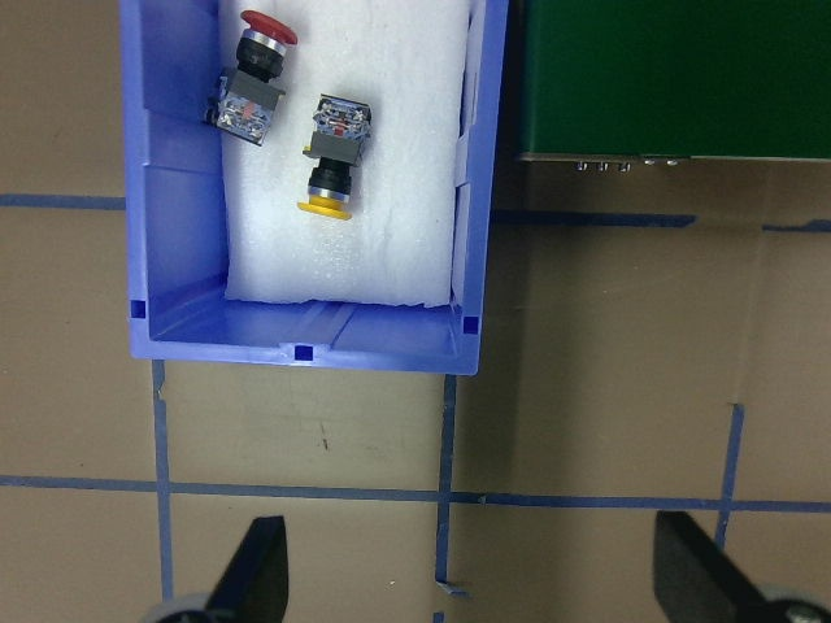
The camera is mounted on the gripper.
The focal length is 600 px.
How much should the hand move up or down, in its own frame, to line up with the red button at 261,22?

21.3 centimeters up

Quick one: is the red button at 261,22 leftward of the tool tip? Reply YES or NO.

YES

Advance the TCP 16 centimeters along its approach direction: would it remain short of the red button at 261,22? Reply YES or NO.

YES

